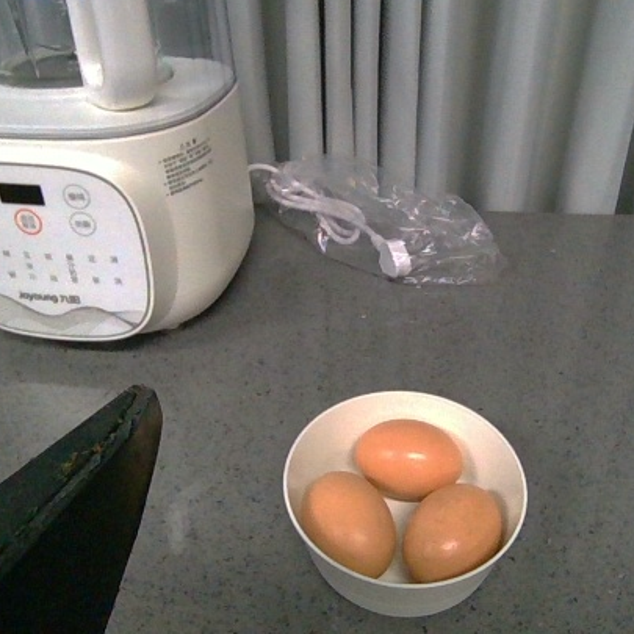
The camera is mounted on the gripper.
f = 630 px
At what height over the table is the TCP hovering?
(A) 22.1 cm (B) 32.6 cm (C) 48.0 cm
A
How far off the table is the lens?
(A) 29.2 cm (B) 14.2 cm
A
